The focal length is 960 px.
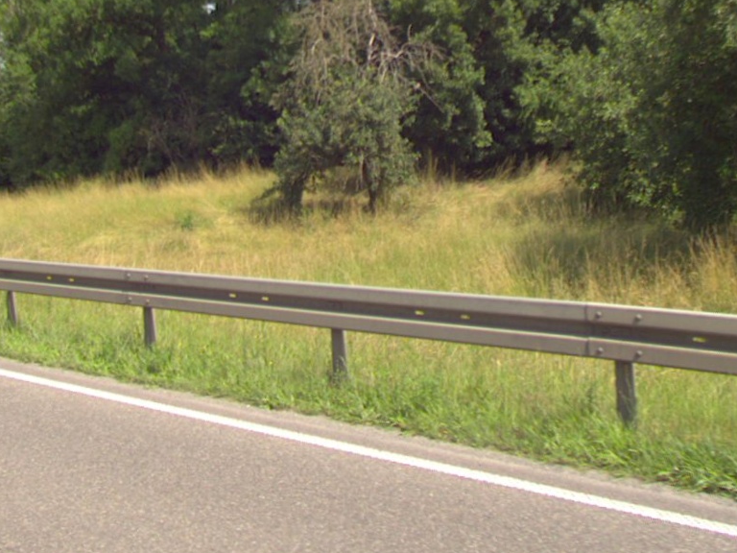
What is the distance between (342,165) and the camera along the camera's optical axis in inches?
1143

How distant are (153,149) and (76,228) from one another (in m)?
13.8

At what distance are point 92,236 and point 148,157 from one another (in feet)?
48.6

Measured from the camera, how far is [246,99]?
4070 cm

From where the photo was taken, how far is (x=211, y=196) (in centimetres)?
3609

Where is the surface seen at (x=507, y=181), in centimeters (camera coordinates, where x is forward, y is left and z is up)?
(3456, -484, 330)

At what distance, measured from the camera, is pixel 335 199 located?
34.6 m

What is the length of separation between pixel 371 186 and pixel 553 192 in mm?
5375

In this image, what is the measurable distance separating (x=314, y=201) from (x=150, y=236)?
21.2ft

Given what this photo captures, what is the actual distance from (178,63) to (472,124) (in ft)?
67.5

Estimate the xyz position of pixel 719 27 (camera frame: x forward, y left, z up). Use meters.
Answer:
(13.98, -4.94, 3.46)

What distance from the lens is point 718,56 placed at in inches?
632

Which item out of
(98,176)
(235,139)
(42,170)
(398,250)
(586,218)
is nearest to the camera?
(398,250)

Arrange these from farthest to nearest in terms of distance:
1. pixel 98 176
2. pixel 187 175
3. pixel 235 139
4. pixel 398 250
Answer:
pixel 98 176 → pixel 187 175 → pixel 235 139 → pixel 398 250

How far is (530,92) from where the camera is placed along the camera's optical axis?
106 ft

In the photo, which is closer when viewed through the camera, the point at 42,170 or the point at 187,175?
the point at 187,175

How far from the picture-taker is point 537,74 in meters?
33.7

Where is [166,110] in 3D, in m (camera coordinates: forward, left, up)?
(46.47, 10.09, 7.97)

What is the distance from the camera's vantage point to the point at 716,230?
17.7 metres

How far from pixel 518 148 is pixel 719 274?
19032 millimetres

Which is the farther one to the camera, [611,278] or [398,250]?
[398,250]

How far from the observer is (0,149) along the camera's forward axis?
180ft

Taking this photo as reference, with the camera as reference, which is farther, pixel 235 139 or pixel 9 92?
pixel 9 92
